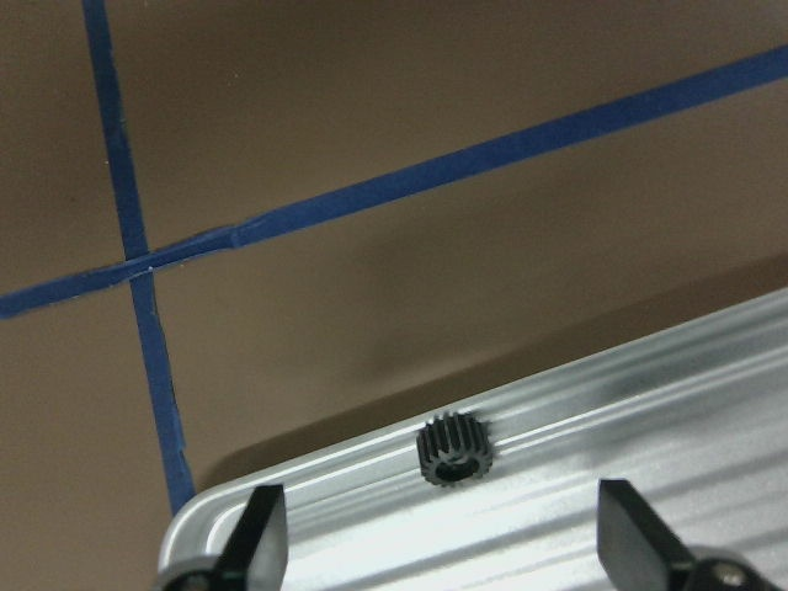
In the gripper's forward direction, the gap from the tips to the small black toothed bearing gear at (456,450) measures 0.6 centimetres.
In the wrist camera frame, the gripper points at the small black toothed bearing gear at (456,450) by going up.
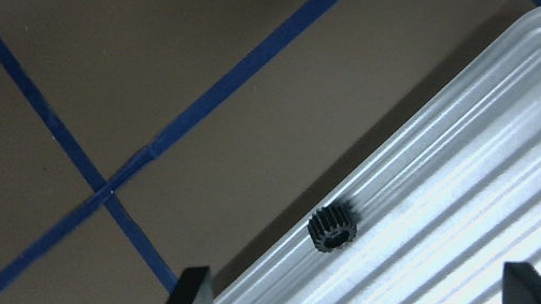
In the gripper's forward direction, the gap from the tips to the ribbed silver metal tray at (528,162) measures 6.8 centimetres.
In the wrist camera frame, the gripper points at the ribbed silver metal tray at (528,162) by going up.
